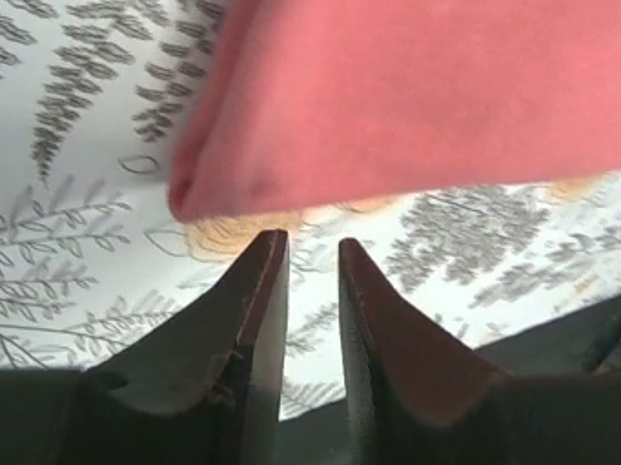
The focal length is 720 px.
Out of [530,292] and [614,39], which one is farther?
[530,292]

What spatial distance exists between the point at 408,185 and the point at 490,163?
0.028 metres

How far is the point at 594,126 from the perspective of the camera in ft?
0.699

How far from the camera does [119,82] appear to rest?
0.440 feet

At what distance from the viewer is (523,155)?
0.673ft

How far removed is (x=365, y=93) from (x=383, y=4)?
22 millimetres

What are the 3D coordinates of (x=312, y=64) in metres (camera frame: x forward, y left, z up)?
(0.144, 0.000, 0.034)

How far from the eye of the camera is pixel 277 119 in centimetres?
15.0

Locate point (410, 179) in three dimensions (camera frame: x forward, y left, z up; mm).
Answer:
(187, -26, 14)

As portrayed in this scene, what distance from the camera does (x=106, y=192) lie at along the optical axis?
15.1 cm

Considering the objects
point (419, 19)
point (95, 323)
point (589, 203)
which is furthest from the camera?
point (589, 203)

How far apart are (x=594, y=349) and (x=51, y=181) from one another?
0.388 meters

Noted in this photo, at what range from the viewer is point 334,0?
136 millimetres

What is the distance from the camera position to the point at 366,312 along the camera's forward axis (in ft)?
0.329

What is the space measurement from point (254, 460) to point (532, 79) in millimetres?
131

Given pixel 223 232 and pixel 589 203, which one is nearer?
pixel 223 232

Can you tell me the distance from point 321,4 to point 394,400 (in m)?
0.091

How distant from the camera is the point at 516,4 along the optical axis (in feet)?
0.531

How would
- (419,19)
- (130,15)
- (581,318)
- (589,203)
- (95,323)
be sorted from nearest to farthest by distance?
(130,15), (419,19), (95,323), (589,203), (581,318)

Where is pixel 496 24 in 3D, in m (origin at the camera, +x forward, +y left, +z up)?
(0.163, -0.043, 0.048)

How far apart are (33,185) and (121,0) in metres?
0.042

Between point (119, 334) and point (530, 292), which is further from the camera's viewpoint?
point (530, 292)

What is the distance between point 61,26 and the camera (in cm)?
12.0
